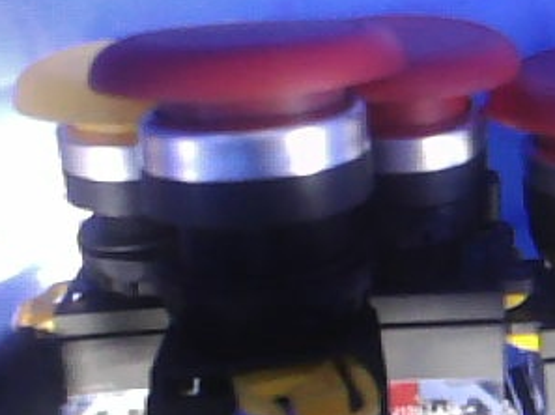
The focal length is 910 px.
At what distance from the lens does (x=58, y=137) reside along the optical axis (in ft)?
0.454

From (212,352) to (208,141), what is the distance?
26 millimetres

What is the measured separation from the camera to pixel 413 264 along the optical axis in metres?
0.140

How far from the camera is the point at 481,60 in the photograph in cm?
12.8

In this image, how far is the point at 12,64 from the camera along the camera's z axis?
162 millimetres

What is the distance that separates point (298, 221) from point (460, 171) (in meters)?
0.037

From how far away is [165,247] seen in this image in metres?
0.139

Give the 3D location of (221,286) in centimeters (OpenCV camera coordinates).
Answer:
(-0.7, 0.9, 11.1)

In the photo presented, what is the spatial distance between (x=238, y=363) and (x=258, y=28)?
0.131 ft

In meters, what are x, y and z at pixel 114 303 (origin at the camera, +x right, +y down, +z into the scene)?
(-0.025, 0.015, 0.145)

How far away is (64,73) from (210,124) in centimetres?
4.1

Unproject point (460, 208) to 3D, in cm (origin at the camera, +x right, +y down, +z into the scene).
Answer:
(2.8, 0.0, 13.6)

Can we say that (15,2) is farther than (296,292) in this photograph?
Yes

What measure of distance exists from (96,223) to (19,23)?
0.041m

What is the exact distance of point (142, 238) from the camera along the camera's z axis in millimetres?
140

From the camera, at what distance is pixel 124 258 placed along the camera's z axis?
142mm

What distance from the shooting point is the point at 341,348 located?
10.9 centimetres

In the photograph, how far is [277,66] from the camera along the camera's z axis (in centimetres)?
10.3

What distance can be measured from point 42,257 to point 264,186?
7.6cm

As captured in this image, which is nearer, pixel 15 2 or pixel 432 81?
pixel 432 81

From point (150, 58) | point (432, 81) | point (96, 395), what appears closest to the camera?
point (150, 58)

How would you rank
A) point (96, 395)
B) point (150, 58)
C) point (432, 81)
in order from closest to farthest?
1. point (150, 58)
2. point (432, 81)
3. point (96, 395)

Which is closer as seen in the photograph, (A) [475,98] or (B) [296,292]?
(B) [296,292]
